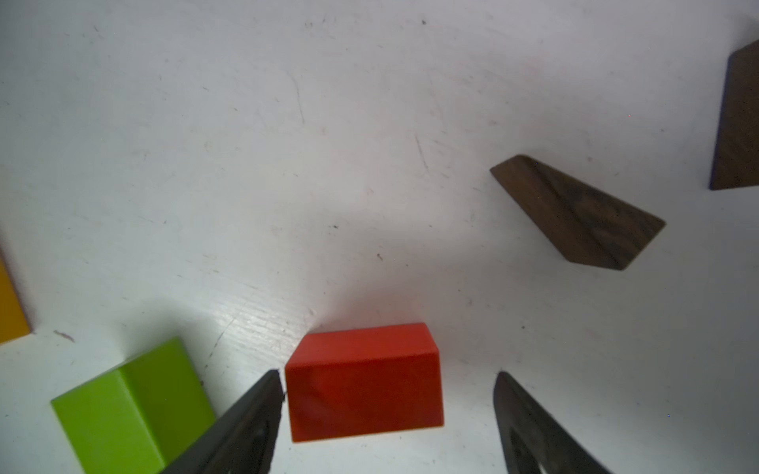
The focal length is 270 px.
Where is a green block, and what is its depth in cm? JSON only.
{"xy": [138, 413], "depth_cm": 10.3}
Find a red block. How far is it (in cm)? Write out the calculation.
Pixel: (362, 377)
Edge pixels: (287, 389), (440, 373)
Apparent size = √((440 - 287)² + (389 - 373)²) = 154 px
Actual size ≈ 5.6 cm
Depth = focal length · actual size / apparent size = 270 · 5.6 / 154 = 9.8 cm
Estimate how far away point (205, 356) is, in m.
0.128
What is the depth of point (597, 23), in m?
0.132
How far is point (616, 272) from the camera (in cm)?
13.6
